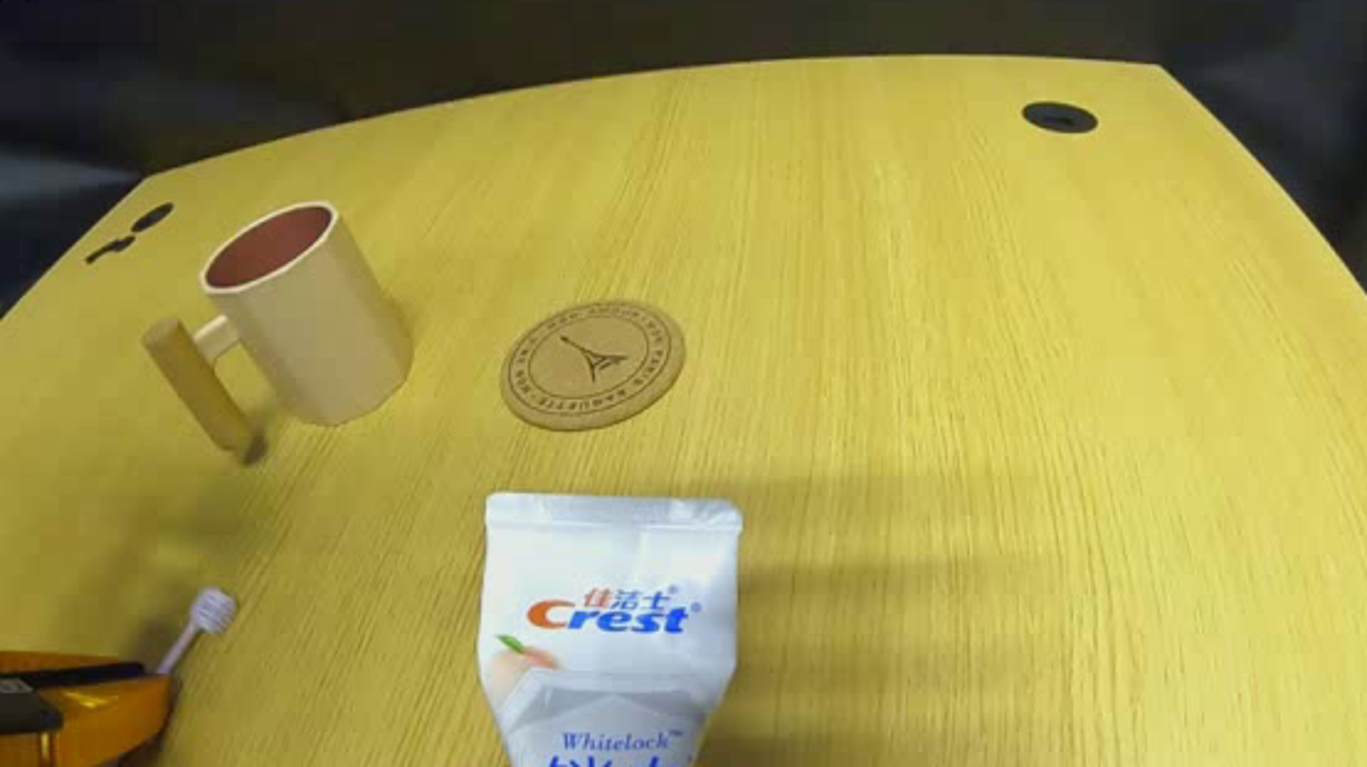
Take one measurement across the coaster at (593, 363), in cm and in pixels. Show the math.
True size ≈ 9.0 cm
Opposite edges: (504, 366), (682, 366)
Size in the image = 682 - 504 = 178 px
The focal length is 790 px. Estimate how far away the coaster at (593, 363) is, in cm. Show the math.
Distance = focal length × true size / size in the image = 790 × 9.0 / 178 = 39.9 cm
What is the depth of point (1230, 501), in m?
0.226
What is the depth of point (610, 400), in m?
0.359
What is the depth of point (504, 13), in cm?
57.1
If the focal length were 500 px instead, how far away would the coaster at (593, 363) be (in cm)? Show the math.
Distance = focal length × true size / size in the image = 500 × 9.0 / 178 = 25.3 cm
